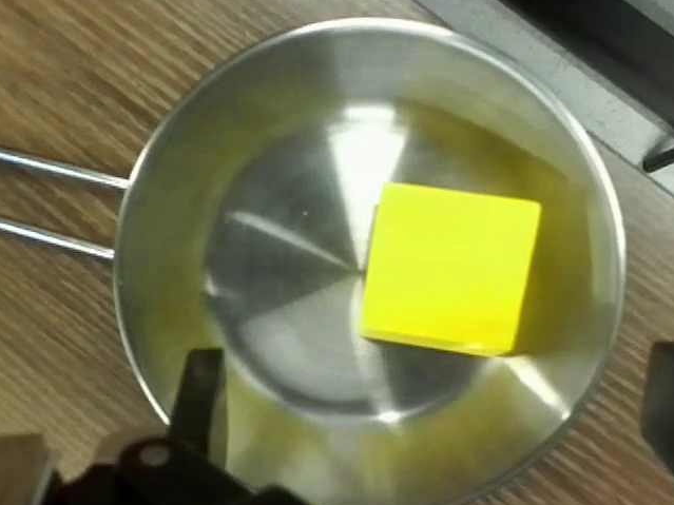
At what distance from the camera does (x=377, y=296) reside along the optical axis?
0.681 feet

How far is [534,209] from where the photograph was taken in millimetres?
200

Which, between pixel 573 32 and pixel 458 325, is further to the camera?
pixel 573 32

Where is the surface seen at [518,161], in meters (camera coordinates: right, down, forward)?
(0.050, -0.025, 0.217)

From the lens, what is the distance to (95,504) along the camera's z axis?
10.9 centimetres

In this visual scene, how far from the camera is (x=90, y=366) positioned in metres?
0.240

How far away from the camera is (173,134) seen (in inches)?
8.36

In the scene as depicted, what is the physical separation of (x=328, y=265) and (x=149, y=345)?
5.8 centimetres

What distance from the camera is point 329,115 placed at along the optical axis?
227mm

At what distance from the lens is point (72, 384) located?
24.1 cm

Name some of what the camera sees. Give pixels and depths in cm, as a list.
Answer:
- yellow block (451, 267): 20.5 cm
- silver pan (291, 322): 23.4 cm

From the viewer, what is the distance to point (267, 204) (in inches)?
9.08

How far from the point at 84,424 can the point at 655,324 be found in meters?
0.177

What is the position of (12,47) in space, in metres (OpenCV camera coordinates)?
(-0.097, -0.061, 0.231)

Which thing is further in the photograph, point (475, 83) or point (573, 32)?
point (573, 32)

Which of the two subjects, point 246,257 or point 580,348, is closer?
point 580,348

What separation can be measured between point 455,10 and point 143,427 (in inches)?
30.42

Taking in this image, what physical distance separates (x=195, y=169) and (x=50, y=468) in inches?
5.03
